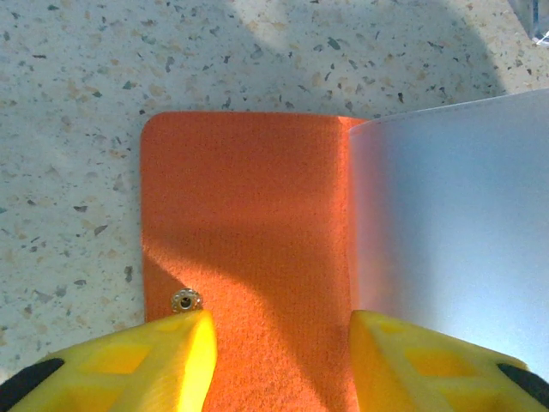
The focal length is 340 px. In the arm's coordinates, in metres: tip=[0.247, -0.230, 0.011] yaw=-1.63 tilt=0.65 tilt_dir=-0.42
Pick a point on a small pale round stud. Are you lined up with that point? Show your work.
Small pale round stud: at (187, 299)
Spot straight below the gripper: (276, 326)
Error right in the picture ≈ -0.026 m
Error up in the picture ≈ 0.009 m
Picture right, in the arm's axes = (cos(yaw), sin(yaw)) = (cos(-1.63), sin(-1.63)) = (-0.059, -0.998)
Picture up, in the arm's axes = (-sin(yaw), cos(yaw)) = (0.998, -0.059)
Move = error right · picture right + error up · picture up = -0.026 · (-0.059, -0.998) + 0.009 · (0.998, -0.059) = (0.011, 0.025) m
Goal = tip + move = (0.247, -0.230) + (0.011, 0.025) = (0.258, -0.205) m
Distance to move = √(0.011² + 0.025²) = 0.027 m
Lined up (within 0.02 m)? 0.027 ≥ 0.02, so no
